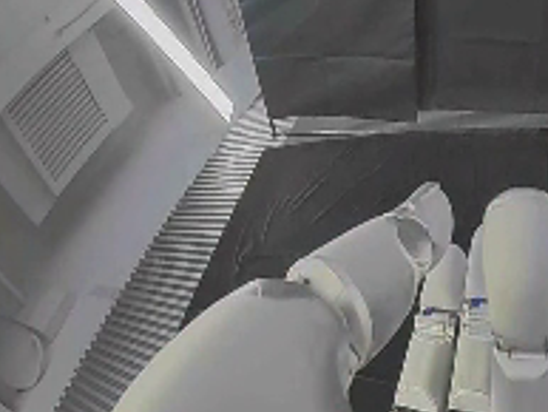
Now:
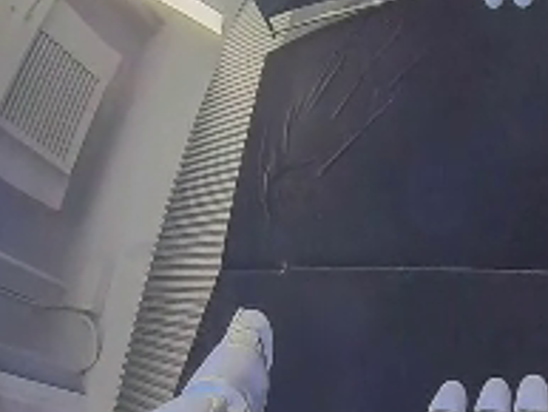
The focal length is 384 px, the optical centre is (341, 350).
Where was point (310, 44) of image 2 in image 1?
[304, 153]
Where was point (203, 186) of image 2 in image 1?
[178, 251]
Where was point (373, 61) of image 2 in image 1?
[357, 183]
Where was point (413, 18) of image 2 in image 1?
[400, 154]
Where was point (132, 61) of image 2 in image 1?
[140, 116]
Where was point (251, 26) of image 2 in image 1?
[255, 123]
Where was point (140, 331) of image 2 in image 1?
[85, 369]
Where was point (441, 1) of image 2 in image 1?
[427, 145]
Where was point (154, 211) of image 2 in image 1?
[126, 262]
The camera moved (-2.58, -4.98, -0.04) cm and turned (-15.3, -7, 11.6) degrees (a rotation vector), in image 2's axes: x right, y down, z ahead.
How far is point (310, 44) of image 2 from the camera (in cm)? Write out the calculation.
Same point in image 1: (304, 153)
Lens distortion: too large to triangulate
Estimated depth ≈ 115.5 cm
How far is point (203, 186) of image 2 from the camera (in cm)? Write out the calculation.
Same point in image 1: (178, 251)
Lens distortion: too large to triangulate
Estimated depth ≈ 126.1 cm
